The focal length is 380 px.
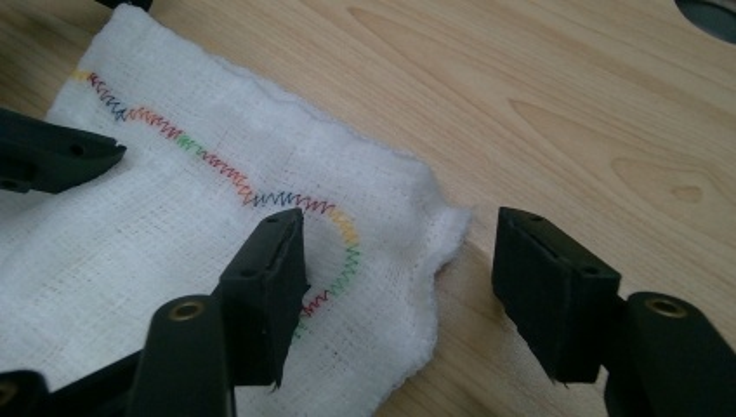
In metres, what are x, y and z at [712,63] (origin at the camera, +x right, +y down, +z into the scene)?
(0.131, -0.055, 0.142)

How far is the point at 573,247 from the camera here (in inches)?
2.79

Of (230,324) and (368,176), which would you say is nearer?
(230,324)

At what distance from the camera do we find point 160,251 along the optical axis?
92 millimetres

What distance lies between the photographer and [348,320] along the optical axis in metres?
0.086

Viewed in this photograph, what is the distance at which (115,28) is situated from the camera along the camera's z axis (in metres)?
0.128

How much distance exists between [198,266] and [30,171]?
0.195 ft

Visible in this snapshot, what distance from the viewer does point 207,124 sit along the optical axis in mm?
107

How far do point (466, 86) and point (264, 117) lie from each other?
75 millimetres

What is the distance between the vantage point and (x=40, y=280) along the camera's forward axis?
89 millimetres

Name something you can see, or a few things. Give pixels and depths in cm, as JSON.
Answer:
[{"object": "cloth", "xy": [131, 216], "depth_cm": 9.5}]

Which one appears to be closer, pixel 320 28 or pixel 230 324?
pixel 230 324

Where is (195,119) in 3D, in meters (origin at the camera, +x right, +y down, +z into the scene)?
(-0.049, -0.026, 0.108)

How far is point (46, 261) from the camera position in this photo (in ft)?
0.295

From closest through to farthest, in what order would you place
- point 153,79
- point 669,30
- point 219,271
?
point 219,271 → point 153,79 → point 669,30

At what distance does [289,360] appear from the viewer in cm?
8.3

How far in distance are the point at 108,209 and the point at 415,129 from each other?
94 mm
